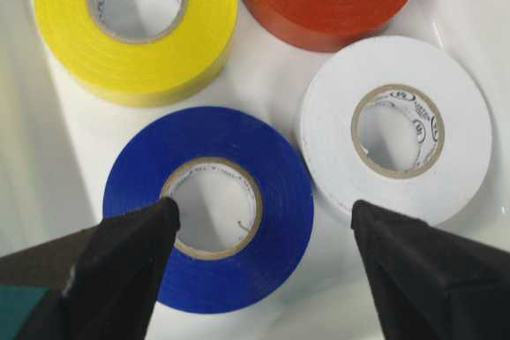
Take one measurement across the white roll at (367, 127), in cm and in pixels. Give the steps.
Actual size ≈ 7.8 cm
Edge pixels: (299, 124), (492, 134)
Apparent size = √((492 - 299)² + (134 - 124)²) = 193 px
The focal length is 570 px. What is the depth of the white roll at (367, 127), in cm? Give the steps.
Distance from the camera = focal length · actual size / apparent size = 570 · 7.8 / 193 = 23.0 cm
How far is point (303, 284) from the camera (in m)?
0.226
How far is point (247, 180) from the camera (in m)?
0.207
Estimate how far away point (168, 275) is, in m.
0.198
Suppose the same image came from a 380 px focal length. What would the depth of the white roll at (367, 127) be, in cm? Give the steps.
Distance from the camera = focal length · actual size / apparent size = 380 · 7.8 / 193 = 15.4 cm
